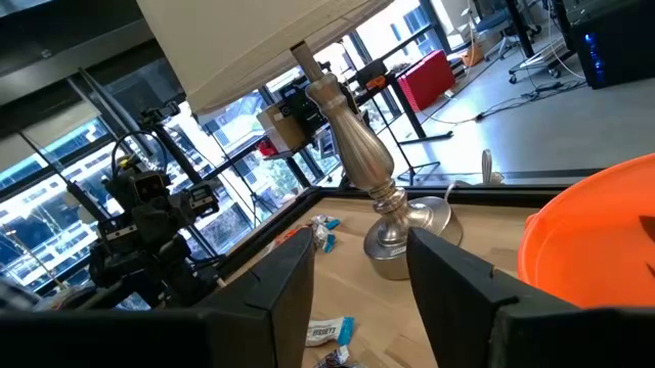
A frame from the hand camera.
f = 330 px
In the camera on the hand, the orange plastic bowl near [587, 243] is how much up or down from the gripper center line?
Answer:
Estimate: 4.8 cm down.
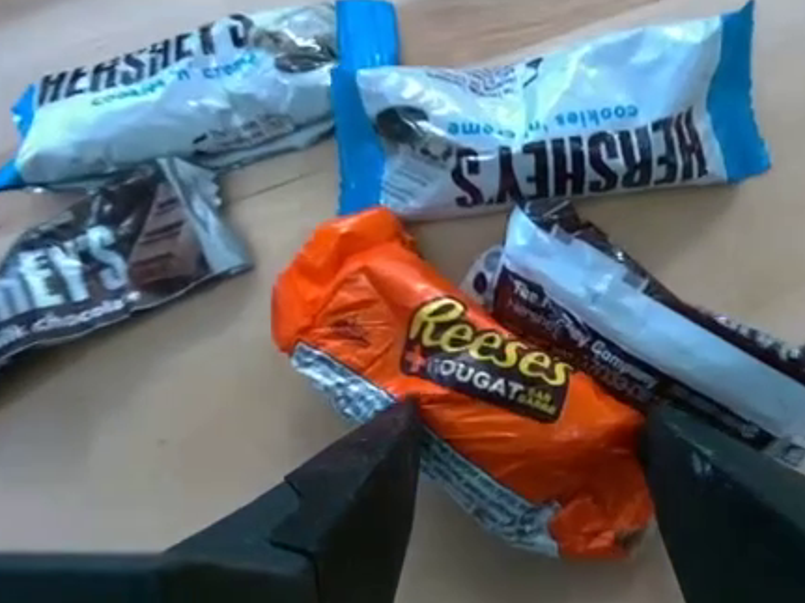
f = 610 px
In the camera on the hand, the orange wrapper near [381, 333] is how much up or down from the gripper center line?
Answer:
Estimate: 1.6 cm up.
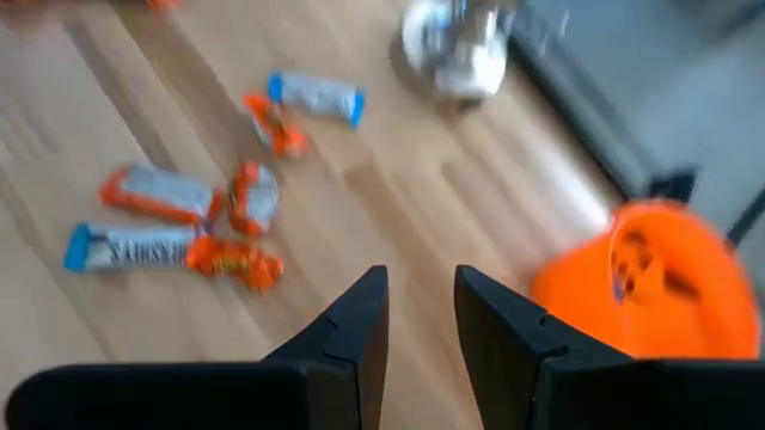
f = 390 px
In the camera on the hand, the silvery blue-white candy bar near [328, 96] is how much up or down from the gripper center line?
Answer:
Estimate: 3.2 cm up.
